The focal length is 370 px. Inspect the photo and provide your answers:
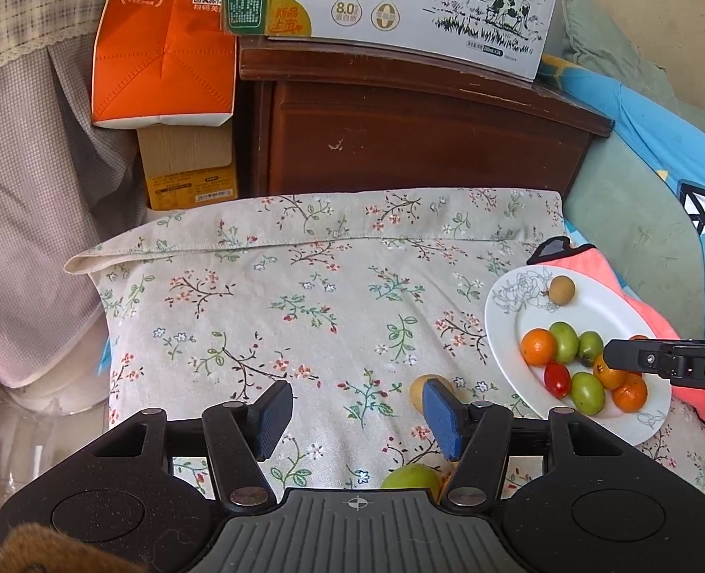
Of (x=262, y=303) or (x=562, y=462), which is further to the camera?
(x=262, y=303)

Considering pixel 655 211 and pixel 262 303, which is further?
pixel 655 211

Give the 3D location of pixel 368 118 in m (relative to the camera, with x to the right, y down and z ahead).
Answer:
(0.015, -0.163, 0.334)

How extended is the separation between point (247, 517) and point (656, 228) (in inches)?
20.99

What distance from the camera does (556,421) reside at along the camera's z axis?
8.3 cm

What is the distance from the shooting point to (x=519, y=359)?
263 millimetres

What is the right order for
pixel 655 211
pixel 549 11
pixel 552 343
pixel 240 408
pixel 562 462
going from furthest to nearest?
pixel 655 211 → pixel 549 11 → pixel 552 343 → pixel 240 408 → pixel 562 462

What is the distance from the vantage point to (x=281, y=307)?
0.924ft

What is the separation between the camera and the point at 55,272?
348 millimetres

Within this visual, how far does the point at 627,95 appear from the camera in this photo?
371mm

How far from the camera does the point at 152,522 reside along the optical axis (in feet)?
0.15

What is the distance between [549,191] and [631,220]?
5.05 inches

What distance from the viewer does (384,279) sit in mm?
323

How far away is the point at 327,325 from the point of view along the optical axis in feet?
0.90

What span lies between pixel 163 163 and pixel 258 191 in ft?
0.52

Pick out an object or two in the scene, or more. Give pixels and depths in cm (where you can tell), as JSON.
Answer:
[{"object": "brown wooden cabinet", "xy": [408, 137], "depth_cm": 36.1}, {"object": "orange box", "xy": [164, 48], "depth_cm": 30.6}, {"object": "tan longan", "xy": [417, 390]}, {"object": "green fruit", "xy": [411, 476], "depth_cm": 17.3}, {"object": "floral cloth", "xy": [284, 302], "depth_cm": 28.6}]

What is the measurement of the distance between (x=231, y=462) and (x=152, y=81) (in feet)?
1.31

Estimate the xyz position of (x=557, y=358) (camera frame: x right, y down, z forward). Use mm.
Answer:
(162, 56, 259)
